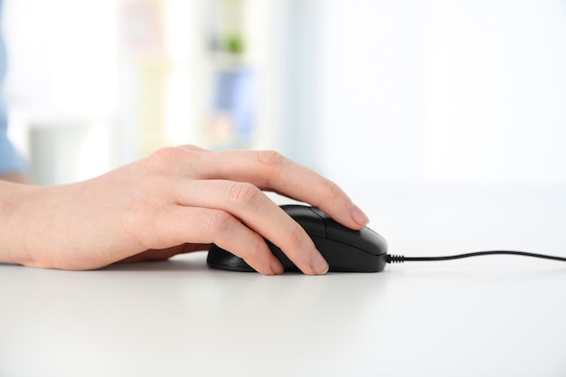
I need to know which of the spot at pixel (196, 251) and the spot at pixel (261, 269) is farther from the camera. The spot at pixel (196, 251).
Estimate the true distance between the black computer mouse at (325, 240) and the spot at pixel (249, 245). 5.1 cm.
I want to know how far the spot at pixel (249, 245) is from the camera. 62.4 cm.
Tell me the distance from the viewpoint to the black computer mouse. 64.2 cm.
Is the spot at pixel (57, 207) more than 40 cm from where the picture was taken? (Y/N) Y.
